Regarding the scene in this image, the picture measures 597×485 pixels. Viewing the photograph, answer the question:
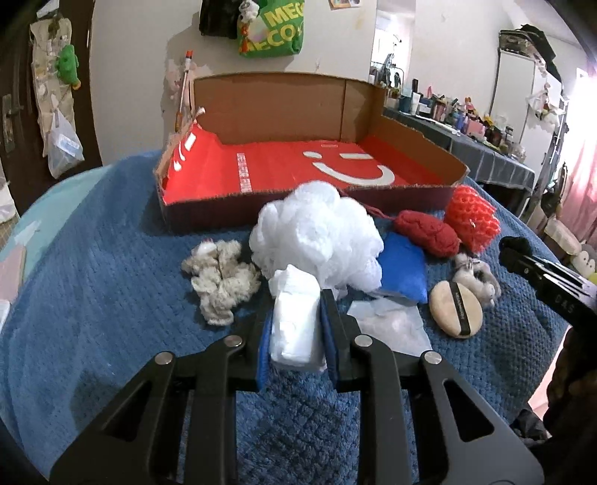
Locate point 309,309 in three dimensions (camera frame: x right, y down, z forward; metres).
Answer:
(0.006, 0.032, 0.100)

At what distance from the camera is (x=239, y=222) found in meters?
0.203

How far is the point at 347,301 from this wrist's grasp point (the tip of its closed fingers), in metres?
0.046

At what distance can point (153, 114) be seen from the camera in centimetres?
99.1

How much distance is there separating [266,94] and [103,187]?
31.5 centimetres

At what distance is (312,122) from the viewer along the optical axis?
0.399 meters

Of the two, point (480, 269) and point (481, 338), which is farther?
point (480, 269)

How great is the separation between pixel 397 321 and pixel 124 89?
155.6 centimetres

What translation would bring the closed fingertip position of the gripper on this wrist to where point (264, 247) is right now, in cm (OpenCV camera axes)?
(-1.8, -2.9, 0.1)

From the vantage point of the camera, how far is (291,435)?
8.4 cm

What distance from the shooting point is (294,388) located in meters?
0.106

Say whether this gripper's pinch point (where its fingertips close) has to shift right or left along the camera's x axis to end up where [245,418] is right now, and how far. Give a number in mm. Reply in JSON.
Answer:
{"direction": "left", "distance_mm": 26}

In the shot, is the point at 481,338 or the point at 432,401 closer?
the point at 432,401

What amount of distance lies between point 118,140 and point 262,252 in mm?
1520

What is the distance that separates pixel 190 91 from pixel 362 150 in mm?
330

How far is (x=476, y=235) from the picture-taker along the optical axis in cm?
18.7

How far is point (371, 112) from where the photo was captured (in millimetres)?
405

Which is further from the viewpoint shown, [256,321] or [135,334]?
[135,334]

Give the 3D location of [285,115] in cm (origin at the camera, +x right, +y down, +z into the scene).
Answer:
(-2.0, -22.4, 37.9)

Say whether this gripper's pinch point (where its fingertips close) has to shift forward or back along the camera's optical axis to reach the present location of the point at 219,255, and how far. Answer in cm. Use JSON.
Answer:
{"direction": "forward", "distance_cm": 3.1}

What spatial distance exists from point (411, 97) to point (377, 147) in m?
1.104

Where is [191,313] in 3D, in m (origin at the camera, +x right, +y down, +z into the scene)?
(-0.069, 0.050, 0.135)

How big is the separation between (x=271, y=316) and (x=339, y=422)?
7.1 centimetres

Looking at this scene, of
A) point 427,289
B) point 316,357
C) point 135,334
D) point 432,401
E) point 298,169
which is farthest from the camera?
point 298,169

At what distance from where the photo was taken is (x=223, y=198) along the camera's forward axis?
176 millimetres

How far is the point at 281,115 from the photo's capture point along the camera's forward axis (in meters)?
0.377

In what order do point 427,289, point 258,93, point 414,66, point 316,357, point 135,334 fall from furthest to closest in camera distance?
point 414,66 → point 258,93 → point 427,289 → point 135,334 → point 316,357
